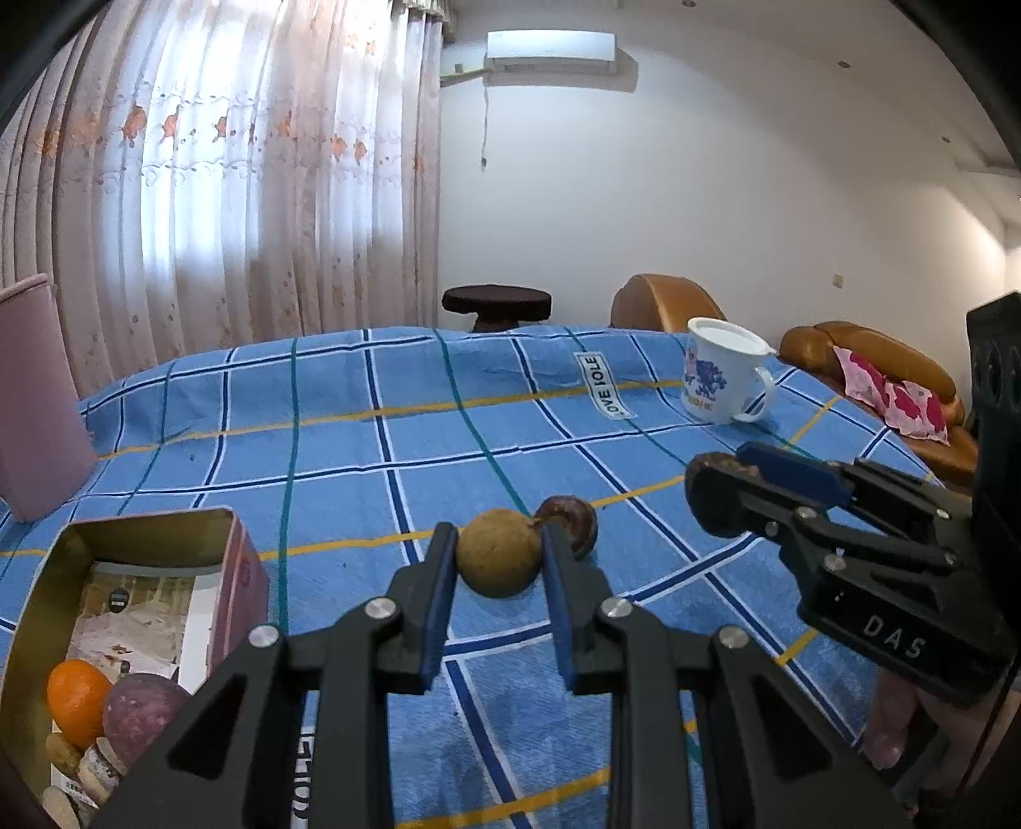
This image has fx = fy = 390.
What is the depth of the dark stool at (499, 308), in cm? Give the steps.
Real size ≈ 57.3 cm
Edge pixels: (443, 308), (551, 308)
Size in the image = 551 − 443 = 108 px
Depth = focal length × real size ÷ size in the image = 390 × 57.3 ÷ 108 = 206.9 cm
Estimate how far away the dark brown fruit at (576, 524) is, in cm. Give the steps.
Real size ≈ 3.7 cm
Edge pixels: (548, 498), (595, 542)
Size in the image = √((595 − 548)² + (542 − 498)²) = 64 px
Depth = focal length × real size ÷ size in the image = 390 × 3.7 ÷ 64 = 22.5 cm
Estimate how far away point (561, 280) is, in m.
2.35
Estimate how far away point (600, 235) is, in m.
2.16
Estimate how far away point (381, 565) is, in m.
0.20
